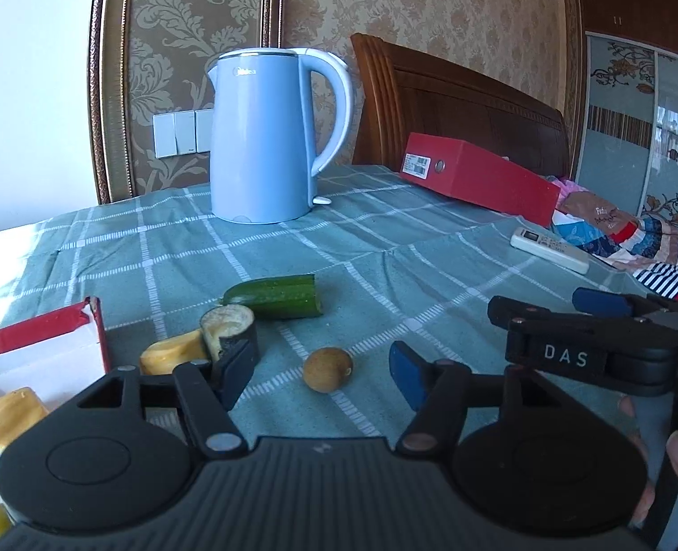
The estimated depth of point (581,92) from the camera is one hundred eighty-three centimetres.
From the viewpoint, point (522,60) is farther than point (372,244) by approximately eighty-seven centimetres.
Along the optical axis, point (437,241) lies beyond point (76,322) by twenty-one centimetres.
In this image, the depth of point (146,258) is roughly thirty-three centimetres.
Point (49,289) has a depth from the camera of twenty-five centimetres.
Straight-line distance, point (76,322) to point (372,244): thirty-one centimetres.
